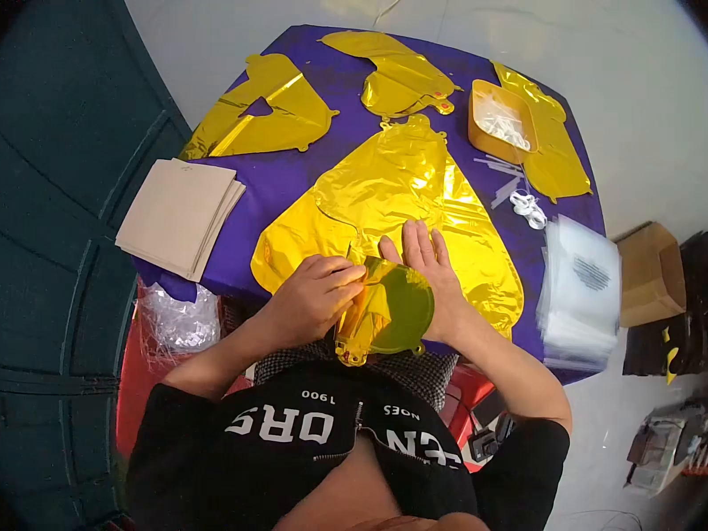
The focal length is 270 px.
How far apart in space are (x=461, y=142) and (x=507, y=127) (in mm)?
111

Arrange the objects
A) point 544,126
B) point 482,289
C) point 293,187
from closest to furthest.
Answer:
point 482,289 < point 293,187 < point 544,126

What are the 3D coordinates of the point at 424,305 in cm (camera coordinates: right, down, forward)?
(8.3, 4.7, 31.3)

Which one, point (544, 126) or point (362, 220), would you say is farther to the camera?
point (544, 126)

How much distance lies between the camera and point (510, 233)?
39.2 cm

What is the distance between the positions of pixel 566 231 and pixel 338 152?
1.437 feet

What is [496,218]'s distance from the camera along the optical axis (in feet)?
1.313

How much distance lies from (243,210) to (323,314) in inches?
8.41

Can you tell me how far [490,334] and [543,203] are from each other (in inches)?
11.71

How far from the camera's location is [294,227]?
1.256ft

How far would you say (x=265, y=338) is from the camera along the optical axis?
288mm

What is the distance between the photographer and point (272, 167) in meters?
0.415

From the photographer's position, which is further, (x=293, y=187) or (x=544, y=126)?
(x=544, y=126)

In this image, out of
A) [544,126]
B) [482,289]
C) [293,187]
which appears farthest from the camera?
[544,126]

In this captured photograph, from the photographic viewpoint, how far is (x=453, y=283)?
336 mm

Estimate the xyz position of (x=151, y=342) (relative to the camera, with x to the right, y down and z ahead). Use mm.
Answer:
(-727, 277, 748)

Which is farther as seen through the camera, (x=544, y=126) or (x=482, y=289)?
(x=544, y=126)

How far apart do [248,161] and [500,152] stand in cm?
44.8

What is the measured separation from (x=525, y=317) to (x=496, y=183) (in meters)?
0.235

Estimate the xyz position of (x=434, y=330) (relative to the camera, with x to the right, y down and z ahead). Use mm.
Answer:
(93, 75, 298)

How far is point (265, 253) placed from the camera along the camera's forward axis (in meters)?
0.367

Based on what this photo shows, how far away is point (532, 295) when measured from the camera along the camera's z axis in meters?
0.362

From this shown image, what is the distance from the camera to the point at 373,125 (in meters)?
0.445
